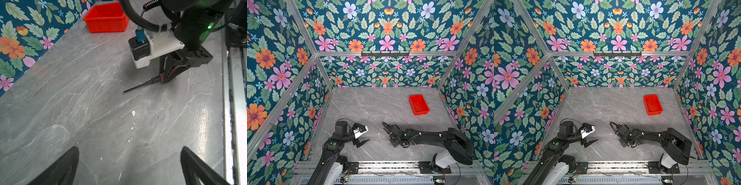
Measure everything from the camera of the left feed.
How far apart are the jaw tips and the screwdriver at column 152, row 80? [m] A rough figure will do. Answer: 0.21 meters.
